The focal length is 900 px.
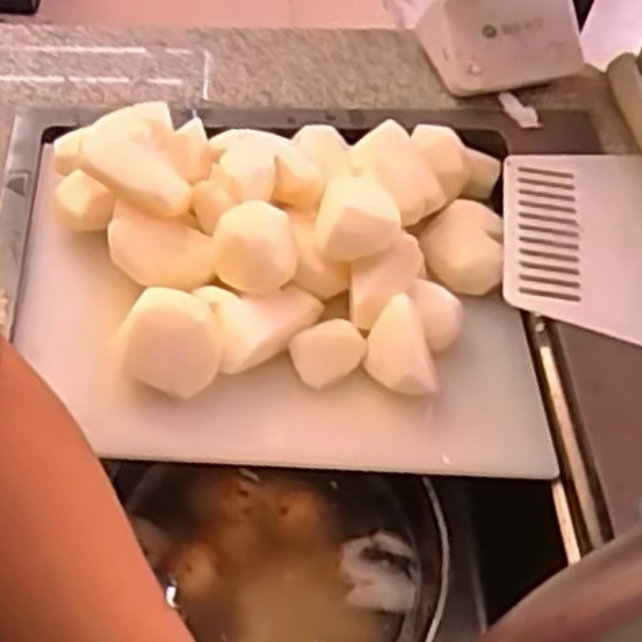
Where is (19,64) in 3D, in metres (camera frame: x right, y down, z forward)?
(-0.271, -0.231, 0.788)

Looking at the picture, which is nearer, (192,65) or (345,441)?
(345,441)

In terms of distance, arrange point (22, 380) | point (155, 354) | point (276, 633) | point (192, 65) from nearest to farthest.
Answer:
1. point (22, 380)
2. point (155, 354)
3. point (276, 633)
4. point (192, 65)

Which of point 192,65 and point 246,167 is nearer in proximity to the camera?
point 246,167

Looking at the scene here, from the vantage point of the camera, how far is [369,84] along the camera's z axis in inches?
31.87

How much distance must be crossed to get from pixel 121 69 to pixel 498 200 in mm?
356

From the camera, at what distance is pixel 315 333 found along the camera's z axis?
2.101 feet

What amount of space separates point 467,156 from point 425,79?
3.79 inches

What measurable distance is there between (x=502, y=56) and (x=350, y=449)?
38.4 cm

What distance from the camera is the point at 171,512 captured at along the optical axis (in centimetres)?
70.3

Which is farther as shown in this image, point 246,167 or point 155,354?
point 246,167

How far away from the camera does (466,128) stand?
774 millimetres

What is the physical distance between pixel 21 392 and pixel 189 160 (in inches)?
11.63

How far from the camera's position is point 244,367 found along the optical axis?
626 mm

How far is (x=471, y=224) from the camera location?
2.406ft

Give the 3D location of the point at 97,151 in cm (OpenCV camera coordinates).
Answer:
(-16.5, -12.5, 65.2)

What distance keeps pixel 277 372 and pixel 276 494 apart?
0.12m

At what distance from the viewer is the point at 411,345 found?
2.059ft

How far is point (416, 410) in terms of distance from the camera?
63.9 centimetres

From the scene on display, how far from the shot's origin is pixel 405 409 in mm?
636

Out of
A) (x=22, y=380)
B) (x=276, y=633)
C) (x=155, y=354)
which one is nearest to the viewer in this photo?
(x=22, y=380)

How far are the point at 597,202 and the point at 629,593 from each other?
1.973ft

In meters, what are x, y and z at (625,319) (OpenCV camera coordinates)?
(0.209, -0.001, 0.650)
